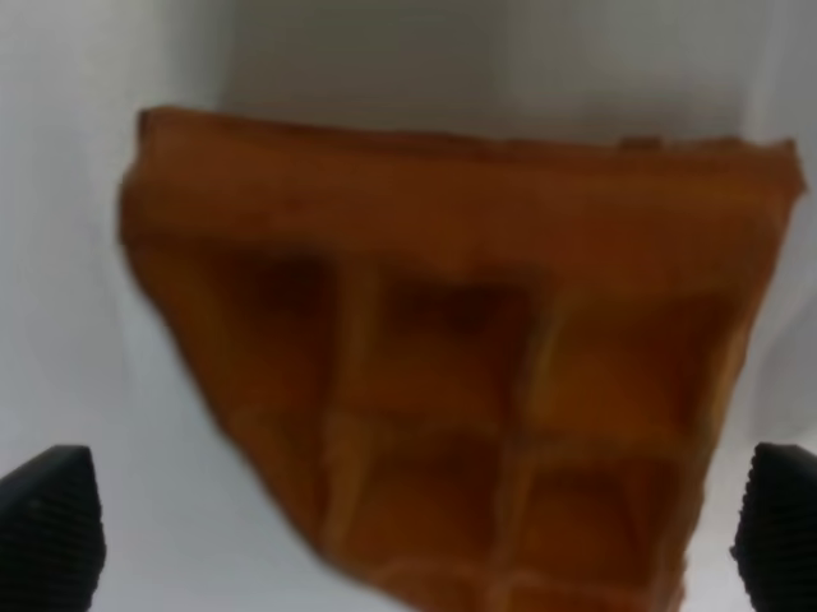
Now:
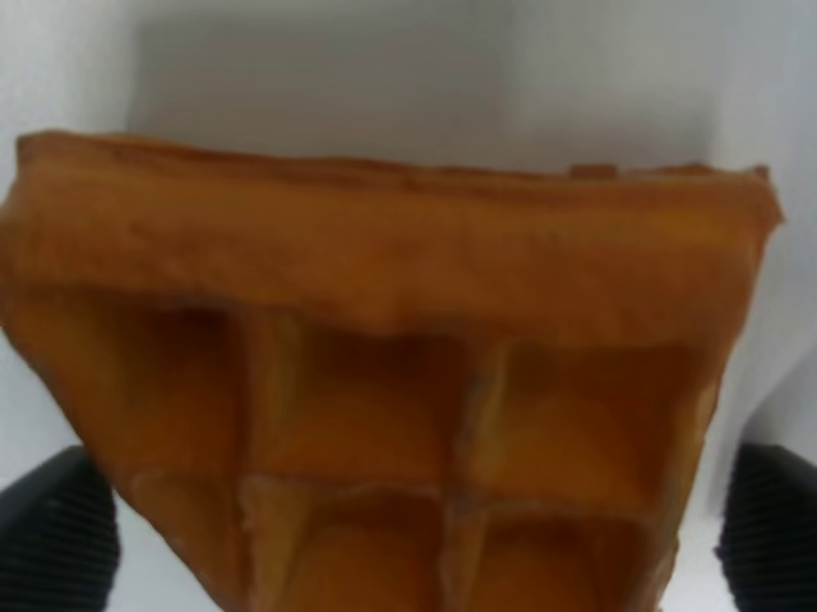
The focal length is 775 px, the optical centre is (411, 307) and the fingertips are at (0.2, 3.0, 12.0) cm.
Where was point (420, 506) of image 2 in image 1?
[474, 447]
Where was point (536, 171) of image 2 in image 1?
[590, 143]
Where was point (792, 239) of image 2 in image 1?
[809, 211]
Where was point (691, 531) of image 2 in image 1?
[715, 489]
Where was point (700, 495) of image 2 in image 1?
[725, 447]
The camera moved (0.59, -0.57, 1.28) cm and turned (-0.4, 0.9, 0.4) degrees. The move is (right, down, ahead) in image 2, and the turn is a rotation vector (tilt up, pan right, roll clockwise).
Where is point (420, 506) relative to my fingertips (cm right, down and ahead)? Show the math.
Same point in image 1: (474, 447)
Lens distortion: small
With the camera's turn undone = (474, 447) rotated by (0.4, -0.9, -0.4) degrees = (463, 441)
Disparity in y = 441 − 506 = -65 px
Pixels from centre = 441 − 307 = 134 px
Depth = (focal length × move down − pixels from centre × move ahead) / disparity = (775 × (-0.57) − 134 × 1.28) / (-65) = (-441.75 − 171.52) / (-65) = -613.27 / (-65) = 9.4 cm
Right of the camera = (x − centre x) × depth / focal length = (420 − 411) × 9.4 / 775 = 0.1 cm
Down from the camera = (y − centre y) × depth / focal length = (506 − 307) × 9.4 / 775 = 2.4 cm
Offset = (right, down, depth) − fingertips = (0.1, 2.4, 9.4) − (0.2, 3.0, 12.0) = (-0.1, -0.6, -2.6) cm
If I closed now, would that point be between the fingertips? maybe
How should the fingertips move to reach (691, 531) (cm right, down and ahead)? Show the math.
Same point in image 1: (715, 489)
Lens distortion: small
With the camera's turn undone = (715, 489) rotated by (0.4, -0.9, -0.4) degrees = (702, 480)
Disparity in y = 480 − 531 = -51 px
Pixels from centre = 480 − 307 = 173 px
Depth = (focal length × move down − pixels from centre × move ahead) / disparity = (775 × (-0.57) − 173 × 1.28) / (-51) = (-441.75 − 221.44) / (-51) = -663.19 / (-51) = 13.0 cm
Right of the camera = (x − centre x) × depth / focal length = (691 − 411) × 13.0 / 775 = 4.7 cm
Down from the camera = (y − centre y) × depth / focal length = (531 − 307) × 13.0 / 775 = 3.8 cm
Offset = (right, down, depth) − fingertips = (4.7, 3.8, 13.0) − (0.2, 3.0, 12.0) = (4.5, 0.8, 1.0) cm
If I closed now, would that point be between the fingertips? maybe
